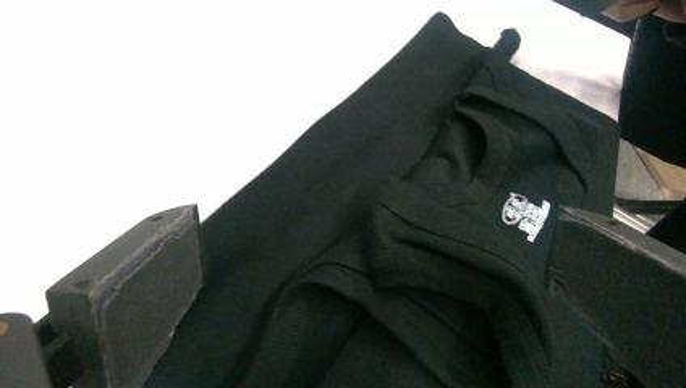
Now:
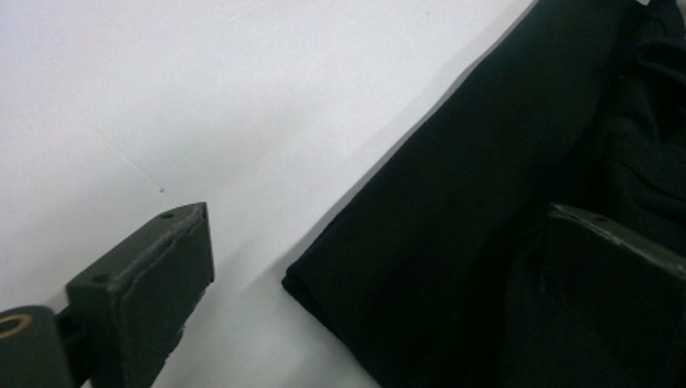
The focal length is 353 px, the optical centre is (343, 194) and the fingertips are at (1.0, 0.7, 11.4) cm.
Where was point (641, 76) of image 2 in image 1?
[461, 120]
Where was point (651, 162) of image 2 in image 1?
[410, 201]
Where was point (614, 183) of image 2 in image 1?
[374, 222]
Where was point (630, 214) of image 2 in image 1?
[381, 247]
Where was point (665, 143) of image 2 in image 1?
[473, 176]
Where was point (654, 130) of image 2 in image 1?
[462, 167]
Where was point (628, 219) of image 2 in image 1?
[379, 251]
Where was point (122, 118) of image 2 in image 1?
out of view
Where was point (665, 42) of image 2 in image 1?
[475, 93]
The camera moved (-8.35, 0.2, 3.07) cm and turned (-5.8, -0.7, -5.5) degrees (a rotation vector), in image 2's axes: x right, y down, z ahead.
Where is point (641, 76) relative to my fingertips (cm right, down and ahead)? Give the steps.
Same point in image 1: (461, 120)
Lens distortion: small
With the camera's turn undone = (461, 120) rotated by (5.8, 0.7, 5.5) degrees = (477, 94)
Shift in x = 477 − 641 = -164 px
Pixels from centre = 477 − 343 = 134 px
Depth = (focal length × move right − pixels from centre × move ahead) ÷ shift = (353 × (-8.35) − 134 × 3.07) ÷ (-164) = (-2947.55 − 411.38) ÷ (-164) = -3358.93 ÷ (-164) = 20.5 cm
Right of the camera ≈ 17.6 cm
Down from the camera ≈ -6.9 cm
Offset = (right, down, depth) − fingertips = (17.6, -6.9, 20.5) − (1.0, 0.7, 11.4) = (16.6, -7.6, 9.1) cm
Between the fingers? no
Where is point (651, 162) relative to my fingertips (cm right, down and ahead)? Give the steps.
Same point in image 1: (410, 201)
Lens distortion: small
With the camera's turn undone = (410, 201) rotated by (5.8, 0.7, 5.5) degrees = (415, 172)
Shift in x = 415 − 651 = -236 px
Pixels from centre = 415 − 343 = 72 px
Depth = (focal length × move right − pixels from centre × move ahead) ÷ shift = (353 × (-8.35) − 72 × 3.07) ÷ (-236) = (-2947.55 − 221.04) ÷ (-236) = -3168.59 ÷ (-236) = 13.4 cm
Right of the camera ≈ 11.9 cm
Down from the camera ≈ -1.2 cm
Offset = (right, down, depth) − fingertips = (11.9, -1.2, 13.4) − (1.0, 0.7, 11.4) = (10.9, -1.9, 2.0) cm
Between the fingers? no
